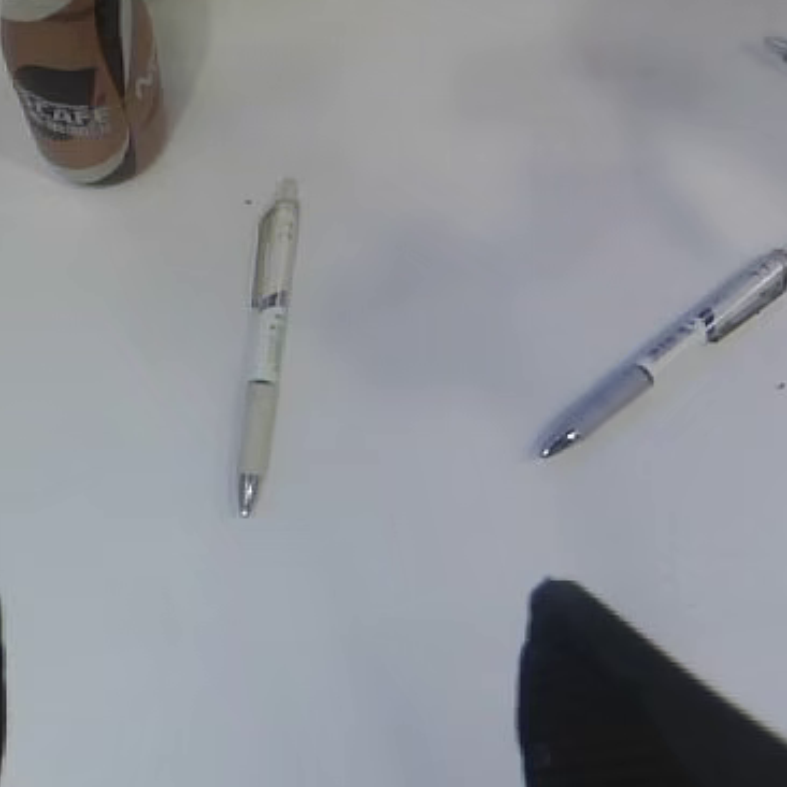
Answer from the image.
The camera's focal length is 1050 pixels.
**Question:** After turning this image a quarter turn clockwise, is the white pen at x=276, y=248 above or below the bottle at x=80, y=54?
**Answer:** below

**Question:** If the white pen at x=276, y=248 stays put and the bottle at x=80, y=54 is nudged so they separate, which way is the bottle at x=80, y=54 nudged, right or left, as the camera sees it?
**Answer:** left

**Question:** If the gripper ignored the item closer to the image's bottom edge, which of the bottle at x=80, y=54 or the white pen at x=276, y=248 would it pick?
**Answer:** the bottle

